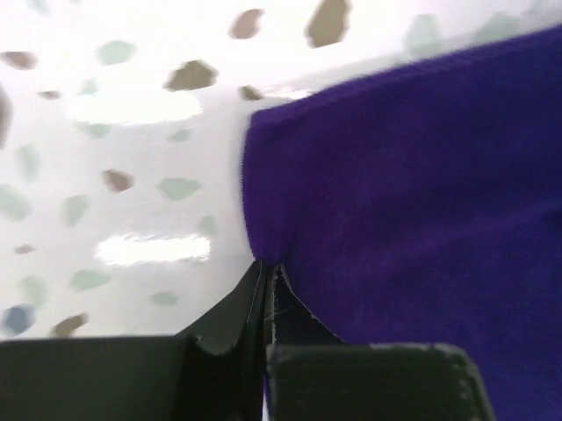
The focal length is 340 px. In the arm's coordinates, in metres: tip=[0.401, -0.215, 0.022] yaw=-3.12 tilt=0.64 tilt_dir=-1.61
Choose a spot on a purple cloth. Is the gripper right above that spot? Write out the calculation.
Purple cloth: pixel (402, 188)
Spot straight below the gripper: (267, 265)
Offset right in the picture ≈ 0.059 m
Offset up in the picture ≈ 0.035 m
Picture right, in the arm's axes = (cos(yaw), sin(yaw)) = (cos(-3.12), sin(-3.12)) = (-1.000, -0.022)
Picture up, in the arm's axes = (-sin(yaw), cos(yaw)) = (0.022, -1.000)
Move = offset right × picture right + offset up × picture up = 0.059 × (-1.000, -0.022) + 0.035 × (0.022, -1.000) = (-0.058, -0.036) m
New position = tip + move = (0.401, -0.215) + (-0.058, -0.036) = (0.343, -0.251) m
Length of the move = √((-0.058)² + (-0.036)²) = 0.068 m
Lined up (within 0.02 m)? 0.068 ≥ 0.02, so no
